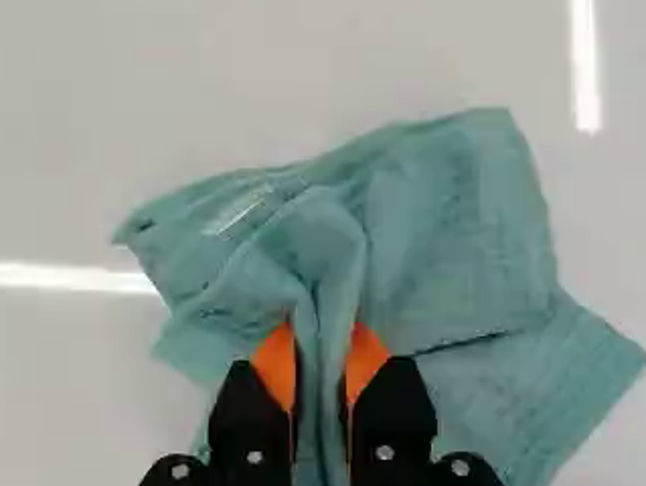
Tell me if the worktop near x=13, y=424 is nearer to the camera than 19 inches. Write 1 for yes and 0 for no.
1
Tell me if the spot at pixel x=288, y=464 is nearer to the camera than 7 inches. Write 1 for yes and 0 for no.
1
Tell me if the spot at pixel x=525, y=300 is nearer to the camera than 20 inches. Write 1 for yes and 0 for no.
1
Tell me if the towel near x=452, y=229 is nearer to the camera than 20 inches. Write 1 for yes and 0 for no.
1
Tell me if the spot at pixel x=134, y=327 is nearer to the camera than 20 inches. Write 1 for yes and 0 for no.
1
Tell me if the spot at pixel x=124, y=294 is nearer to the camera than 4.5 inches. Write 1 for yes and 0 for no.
0
